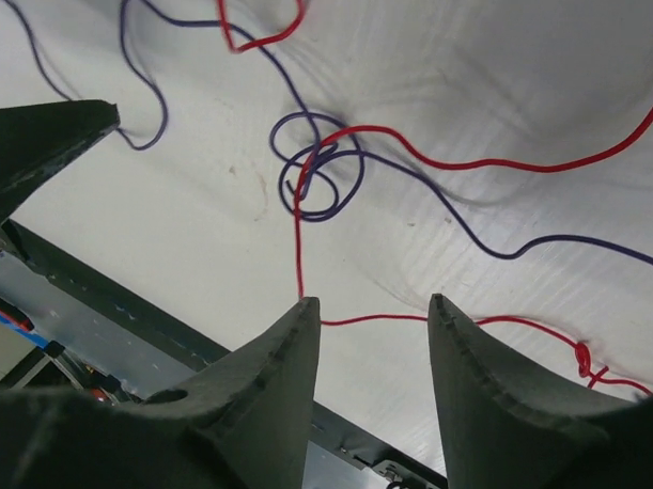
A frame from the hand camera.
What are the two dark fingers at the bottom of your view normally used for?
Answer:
They are normally used for gripping and holding objects.
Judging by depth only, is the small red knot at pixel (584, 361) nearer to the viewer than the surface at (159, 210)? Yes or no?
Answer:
yes
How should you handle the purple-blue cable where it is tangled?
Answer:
Loosen the loops gently, without yanking.
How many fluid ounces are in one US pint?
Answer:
There are 16 US fluid ounces in one US pint.
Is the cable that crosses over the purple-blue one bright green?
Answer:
No, the cable crossing over the purple-blue one is red.
